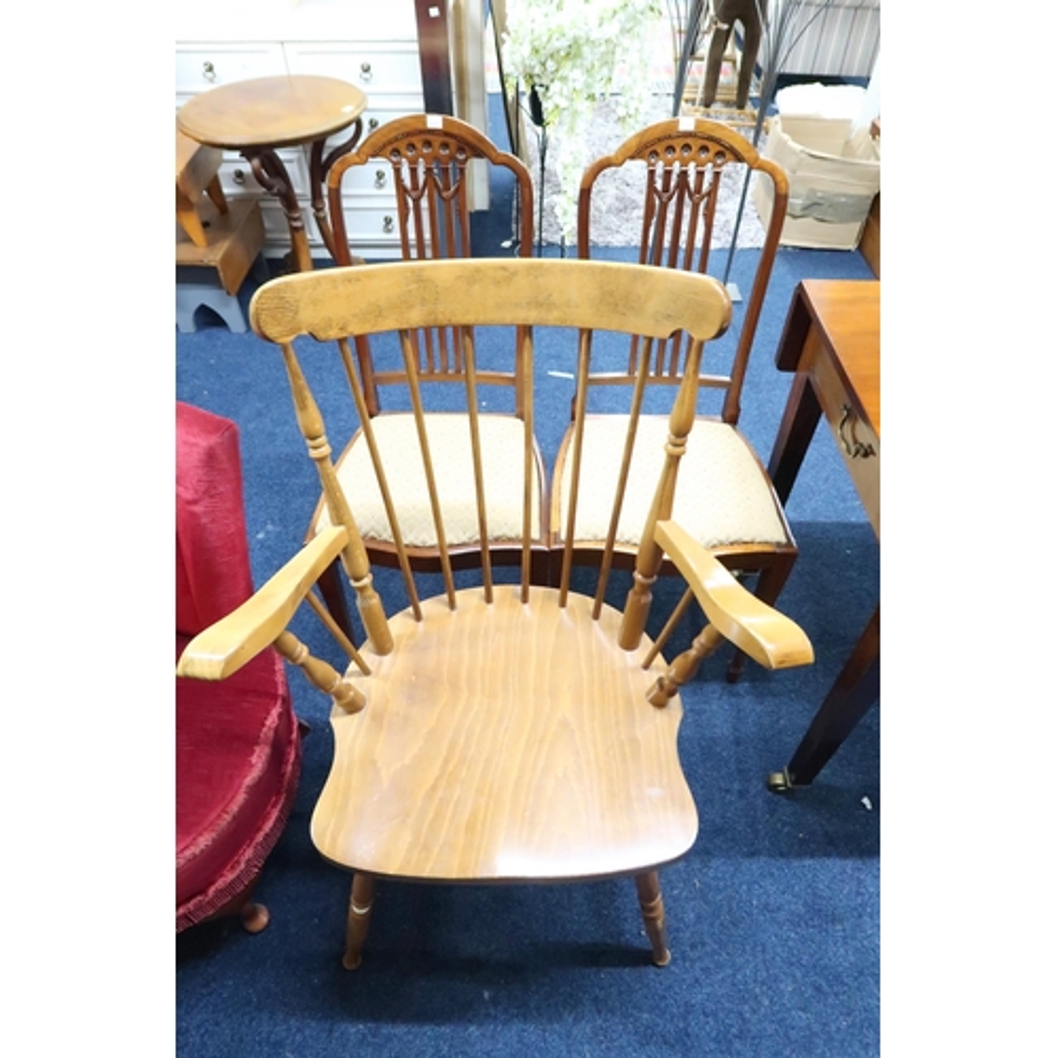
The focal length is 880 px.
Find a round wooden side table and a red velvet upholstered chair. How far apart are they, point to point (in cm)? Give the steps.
Round wooden side table: pixel (280, 128), depth ≈ 214.6 cm
Red velvet upholstered chair: pixel (231, 709), depth ≈ 129.4 cm
Difference across the image ≈ 125.3 cm
Depth difference = 214.6 - 129.4 = 85.2 cm
Distance = √(difference across the image² + depth difference²) = √(125.3² + 85.2²) = 151.5 cm
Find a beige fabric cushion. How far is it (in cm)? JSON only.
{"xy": [701, 485], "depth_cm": 147.6}
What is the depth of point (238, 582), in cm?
123.1
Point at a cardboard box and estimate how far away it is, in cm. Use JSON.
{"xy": [822, 180], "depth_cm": 275.1}
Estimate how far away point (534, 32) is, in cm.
174.3
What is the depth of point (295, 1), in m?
2.487
